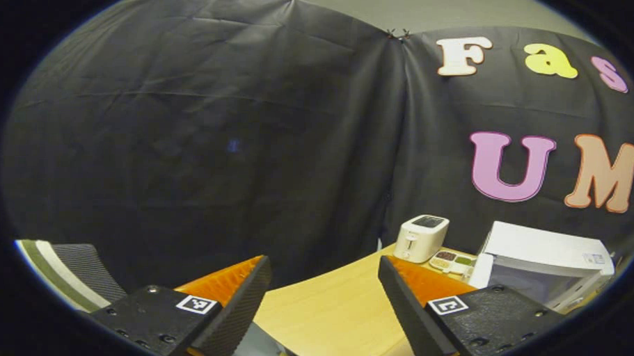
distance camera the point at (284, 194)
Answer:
It's roughly 70.6 cm from the lens.
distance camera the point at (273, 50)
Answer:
It's roughly 59.1 cm from the lens.
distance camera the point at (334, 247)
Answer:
It's roughly 88.0 cm from the lens.
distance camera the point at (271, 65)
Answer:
It's roughly 60.1 cm from the lens.
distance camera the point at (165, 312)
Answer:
It's roughly 5.1 cm from the lens.
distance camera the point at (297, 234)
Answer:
It's roughly 75.9 cm from the lens.
